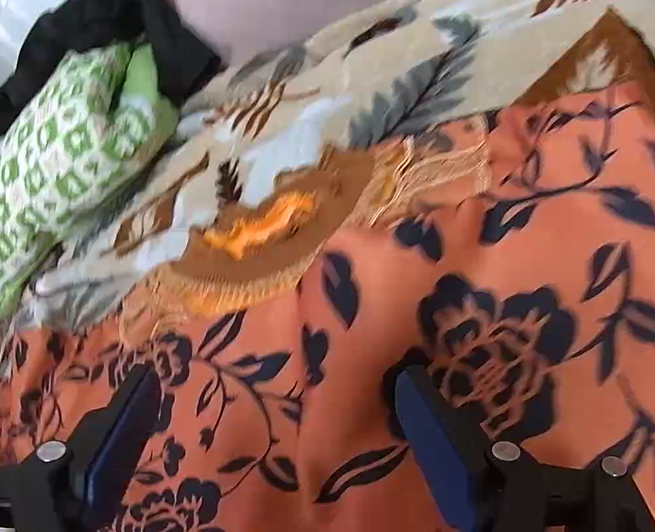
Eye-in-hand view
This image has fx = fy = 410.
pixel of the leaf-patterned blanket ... (398,60)
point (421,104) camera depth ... 24 cm
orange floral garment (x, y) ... (497,323)
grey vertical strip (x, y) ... no grey vertical strip visible
